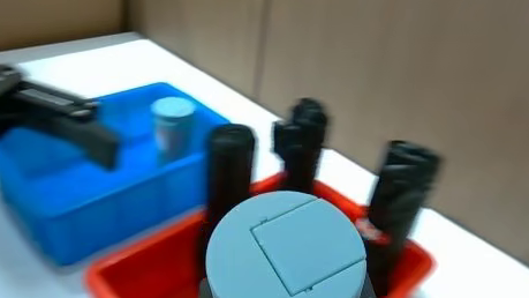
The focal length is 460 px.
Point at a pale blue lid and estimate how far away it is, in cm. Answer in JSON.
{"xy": [285, 263], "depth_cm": 12.8}
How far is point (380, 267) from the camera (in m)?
0.381
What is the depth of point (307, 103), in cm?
40.9
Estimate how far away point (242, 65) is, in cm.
74.4
